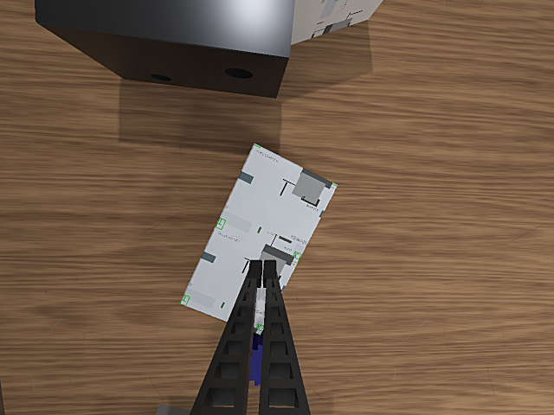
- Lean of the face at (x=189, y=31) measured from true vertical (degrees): 90
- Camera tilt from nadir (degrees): 11
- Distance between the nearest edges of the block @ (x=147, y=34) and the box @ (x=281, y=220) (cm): 4
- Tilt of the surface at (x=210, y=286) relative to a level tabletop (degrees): 0
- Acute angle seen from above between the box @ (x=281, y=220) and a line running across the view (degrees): 64
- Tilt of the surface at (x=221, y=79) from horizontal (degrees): 90
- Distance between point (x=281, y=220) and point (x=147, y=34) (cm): 12
